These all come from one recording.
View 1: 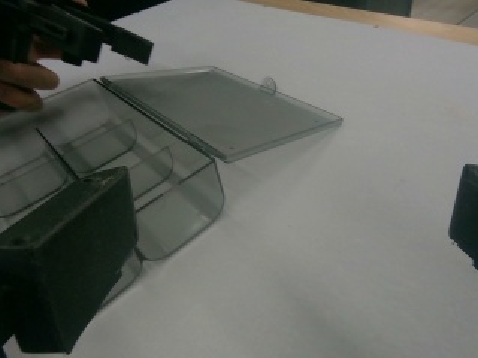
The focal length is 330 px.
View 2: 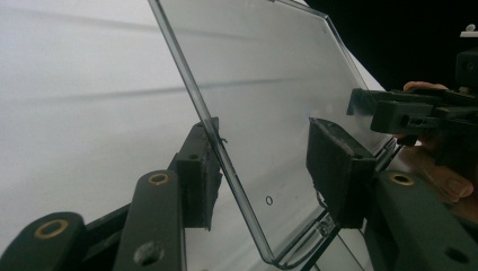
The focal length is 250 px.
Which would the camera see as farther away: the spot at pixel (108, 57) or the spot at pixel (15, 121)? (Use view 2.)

spot at pixel (108, 57)

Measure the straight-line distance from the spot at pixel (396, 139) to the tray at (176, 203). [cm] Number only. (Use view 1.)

17.1

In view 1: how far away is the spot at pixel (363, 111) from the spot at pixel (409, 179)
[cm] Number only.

8.8

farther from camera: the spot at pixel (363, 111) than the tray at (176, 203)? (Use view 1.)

yes

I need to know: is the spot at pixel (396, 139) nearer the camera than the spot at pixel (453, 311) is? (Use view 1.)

no

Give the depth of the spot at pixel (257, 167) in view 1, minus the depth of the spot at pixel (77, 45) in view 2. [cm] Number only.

10.4

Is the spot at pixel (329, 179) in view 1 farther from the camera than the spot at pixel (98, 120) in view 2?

yes

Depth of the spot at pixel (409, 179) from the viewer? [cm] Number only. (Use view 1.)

20.9

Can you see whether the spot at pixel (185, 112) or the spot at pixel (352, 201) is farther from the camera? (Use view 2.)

spot at pixel (185, 112)

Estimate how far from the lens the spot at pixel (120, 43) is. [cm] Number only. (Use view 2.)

15.9

